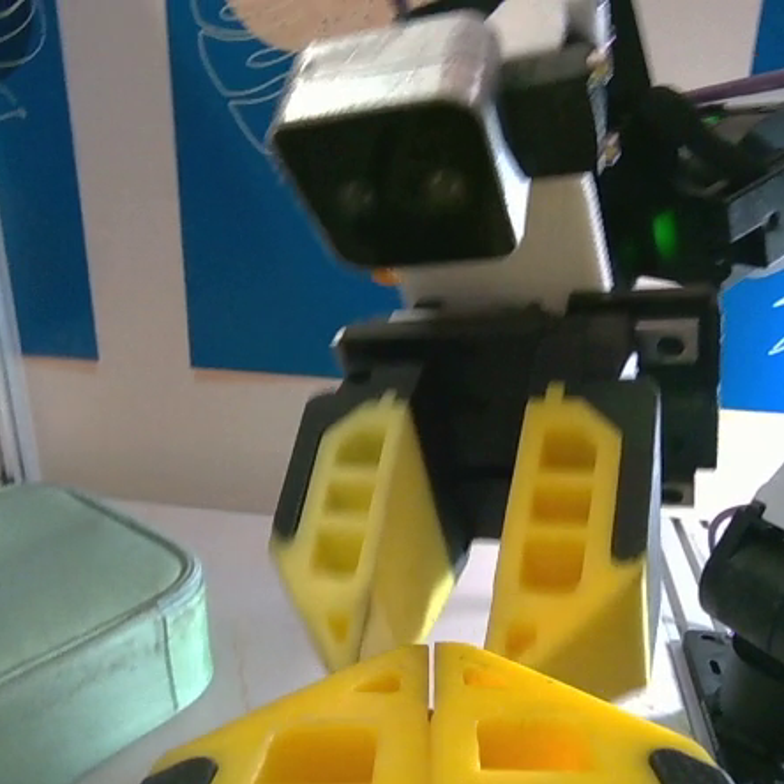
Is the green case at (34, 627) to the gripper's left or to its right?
Left

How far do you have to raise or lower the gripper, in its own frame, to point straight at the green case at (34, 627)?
201 millimetres down

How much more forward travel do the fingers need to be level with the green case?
230 millimetres

